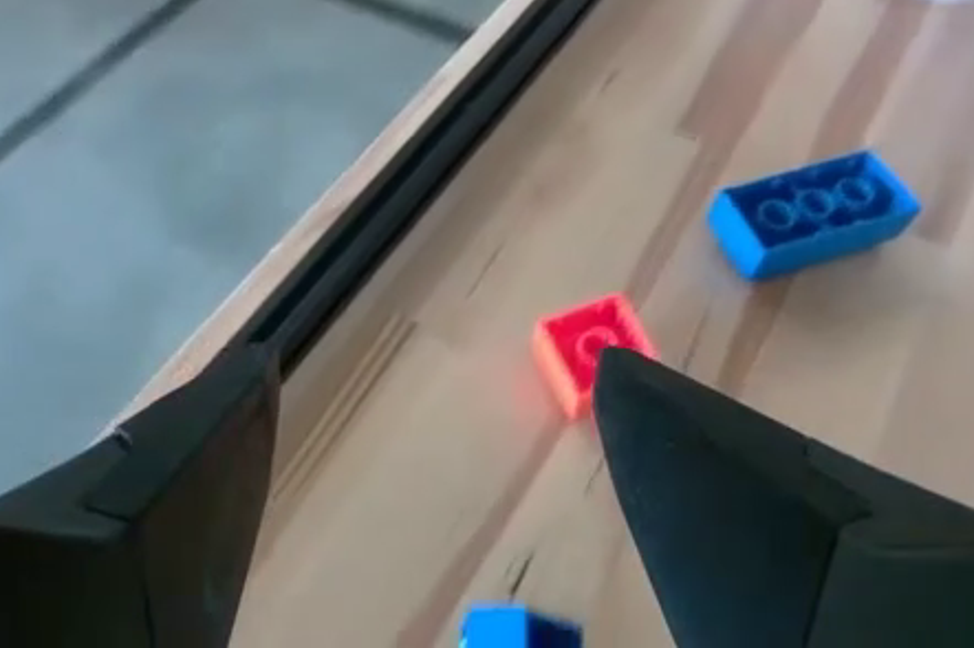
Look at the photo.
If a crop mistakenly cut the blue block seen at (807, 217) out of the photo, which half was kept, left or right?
left
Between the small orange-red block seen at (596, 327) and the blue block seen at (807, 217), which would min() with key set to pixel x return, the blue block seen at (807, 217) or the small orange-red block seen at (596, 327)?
the small orange-red block
